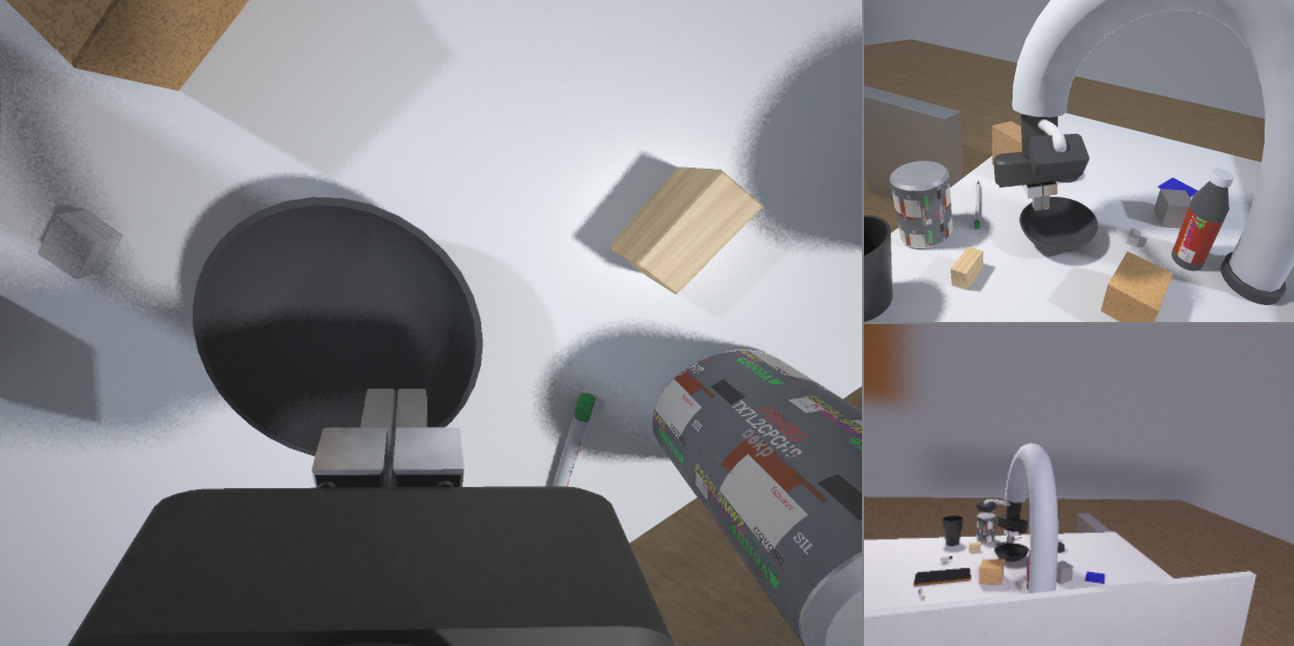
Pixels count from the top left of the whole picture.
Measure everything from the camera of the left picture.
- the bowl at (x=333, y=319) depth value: 20.5 centimeters
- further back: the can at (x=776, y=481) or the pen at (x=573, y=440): the pen
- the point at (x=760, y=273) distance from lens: 19.1 centimeters
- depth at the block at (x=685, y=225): 15.4 centimeters
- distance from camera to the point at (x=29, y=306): 21.3 centimeters
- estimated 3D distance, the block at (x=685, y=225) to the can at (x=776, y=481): 9.8 centimeters
